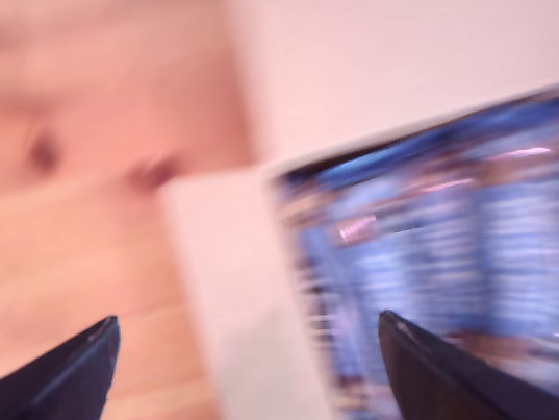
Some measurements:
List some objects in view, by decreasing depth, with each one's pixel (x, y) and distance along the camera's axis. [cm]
1. blue plastic packet: [517, 161]; 25.2 cm
2. blue plastic packet: [440, 189]; 24.3 cm

